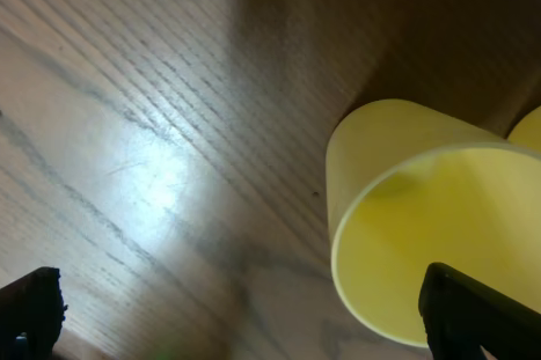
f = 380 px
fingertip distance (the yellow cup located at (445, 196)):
12.7 centimetres.
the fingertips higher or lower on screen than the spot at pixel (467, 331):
Higher.
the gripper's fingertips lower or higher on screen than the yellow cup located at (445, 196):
Lower.
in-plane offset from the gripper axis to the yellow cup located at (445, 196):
Right 9.9 centimetres / down 2.2 centimetres.
